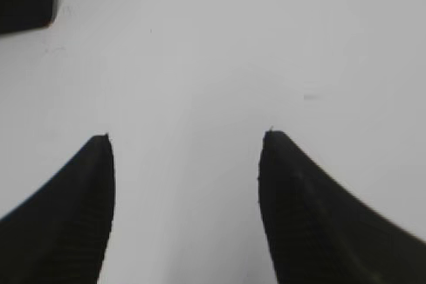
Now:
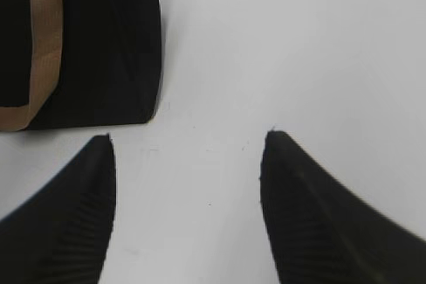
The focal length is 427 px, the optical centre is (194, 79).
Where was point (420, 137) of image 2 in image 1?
[309, 0]
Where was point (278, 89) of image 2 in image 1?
out of view
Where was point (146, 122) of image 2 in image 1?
[46, 25]
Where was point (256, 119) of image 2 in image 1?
[160, 8]
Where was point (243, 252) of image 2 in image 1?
[167, 115]
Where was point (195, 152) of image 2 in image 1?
[103, 43]
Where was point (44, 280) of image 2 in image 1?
on the gripper
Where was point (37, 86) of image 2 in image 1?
out of view
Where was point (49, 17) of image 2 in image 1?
out of view
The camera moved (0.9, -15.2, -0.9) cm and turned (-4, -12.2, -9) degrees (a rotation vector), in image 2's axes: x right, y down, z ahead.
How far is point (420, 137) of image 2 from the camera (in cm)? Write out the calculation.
Same point in image 1: (309, 0)
Lens distortion: small
Corrected for the turn = (309, 0) rotated by (4, 12.2, 9) degrees = (432, -11)
Parallax in y = -11 − 137 = -148 px
Pixels from centre = -11 − 79 = -90 px
Depth = (focal length × move down − pixels from centre × move ahead) / parallax = (427 × (-15.2) − (-90) × (-0.9)) / (-148) = (-6490.4 − 81) / (-148) = -6571.4 / (-148) = 44.4 cm
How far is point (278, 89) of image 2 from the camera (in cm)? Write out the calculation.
Same point in image 1: out of view, so can't triangulate
Depth ≈ 48.6 cm
